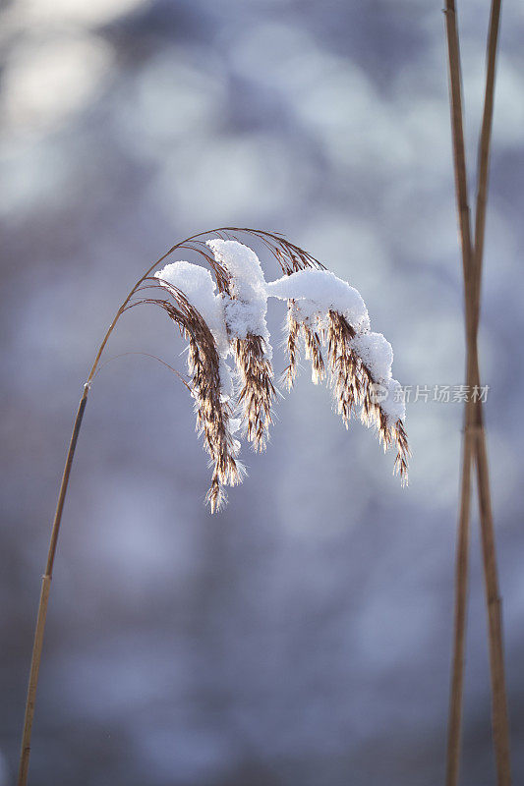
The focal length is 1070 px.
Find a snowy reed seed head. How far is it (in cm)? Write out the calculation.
Location: (250, 346)
Edge pixels: (165, 265), (407, 448)
Span in the image = sqrt((407 - 165)^2 + (448 - 265)^2) = 303 px
Actual span: about 13.0 cm
Distance = focal length * actual span / span in the image = 1070 * 13.0 / 303 = 45.9 cm
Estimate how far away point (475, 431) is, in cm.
31.2
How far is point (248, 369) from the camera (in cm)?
45.6
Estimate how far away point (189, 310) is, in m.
0.44
